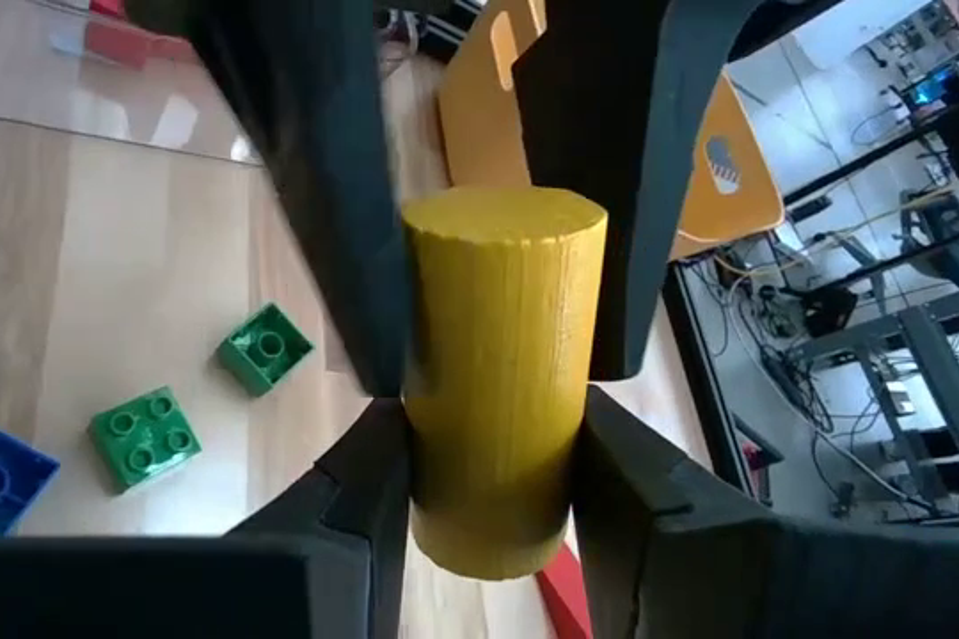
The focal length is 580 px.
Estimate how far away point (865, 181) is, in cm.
316.8
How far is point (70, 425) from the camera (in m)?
0.237
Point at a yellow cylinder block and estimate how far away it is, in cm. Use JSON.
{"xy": [505, 336], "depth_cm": 7.6}
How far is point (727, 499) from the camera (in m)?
0.065
